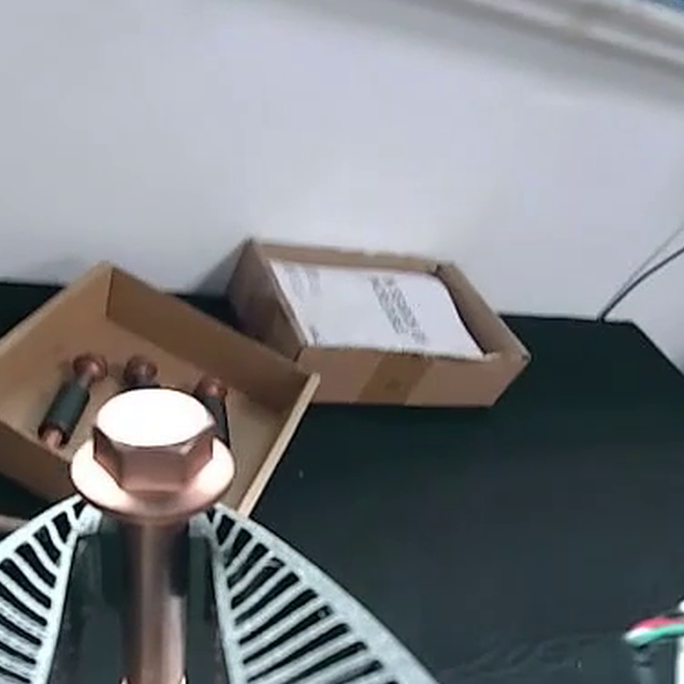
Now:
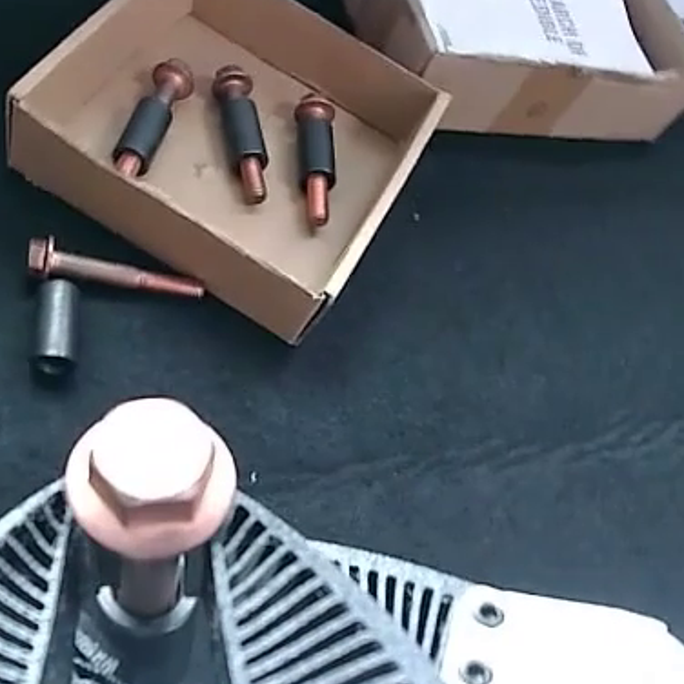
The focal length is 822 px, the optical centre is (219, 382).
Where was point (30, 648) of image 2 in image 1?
on the gripper
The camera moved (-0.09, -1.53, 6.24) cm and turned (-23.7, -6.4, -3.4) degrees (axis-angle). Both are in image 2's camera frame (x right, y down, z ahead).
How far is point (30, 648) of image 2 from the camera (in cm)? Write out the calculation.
Match in image 1: it moves with the camera, so can't triangulate
Depth ≈ 9.4 cm
